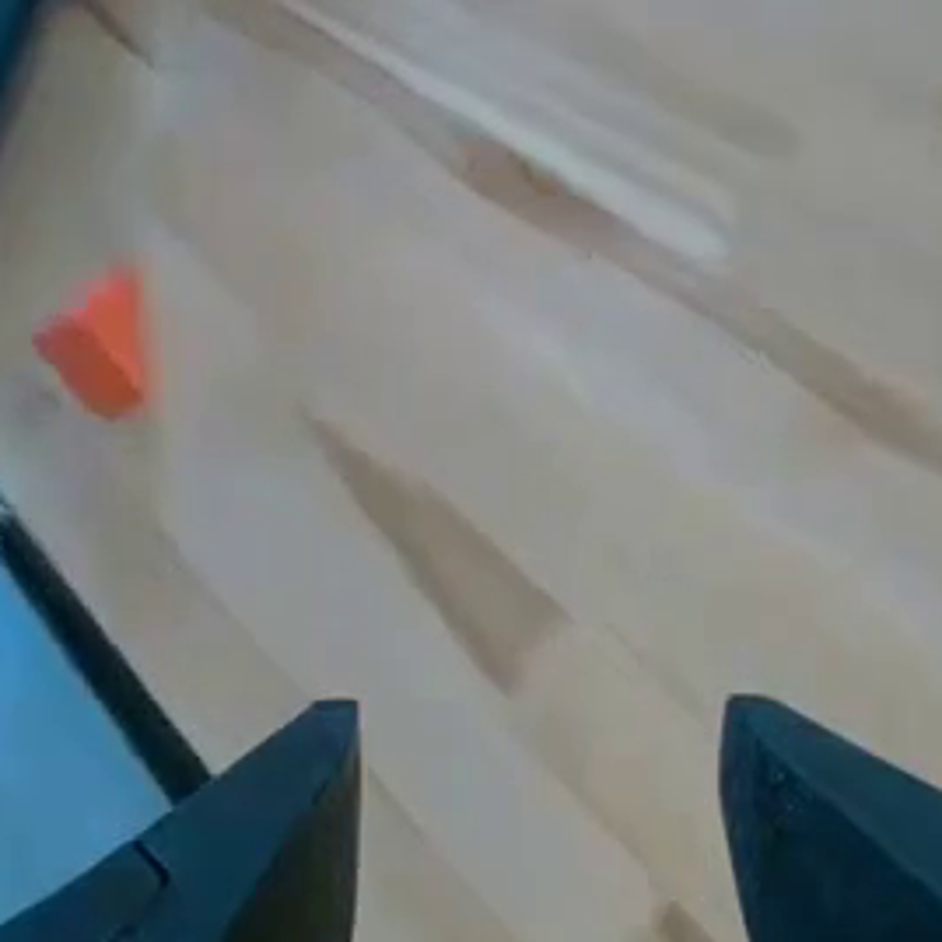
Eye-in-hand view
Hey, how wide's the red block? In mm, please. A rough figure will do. 38
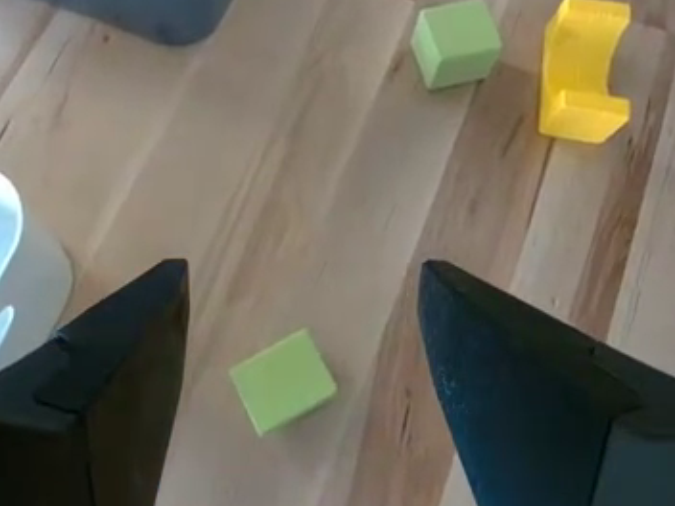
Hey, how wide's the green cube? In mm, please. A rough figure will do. 37
